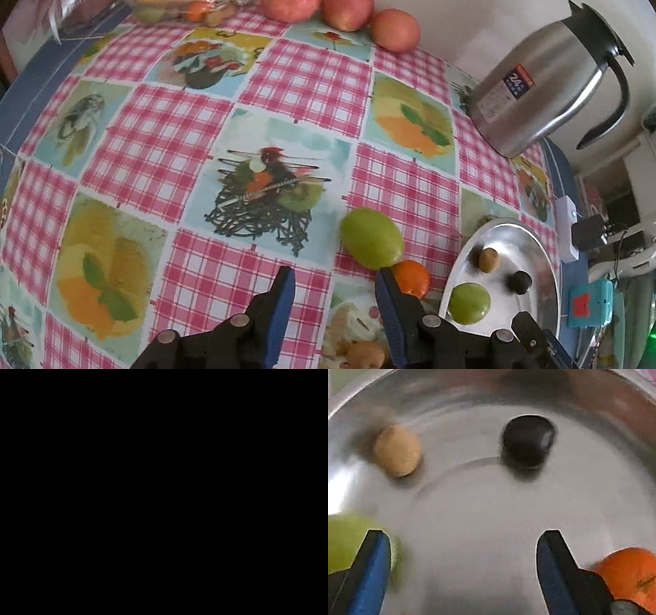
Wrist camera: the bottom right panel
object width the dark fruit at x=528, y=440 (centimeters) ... 2.7
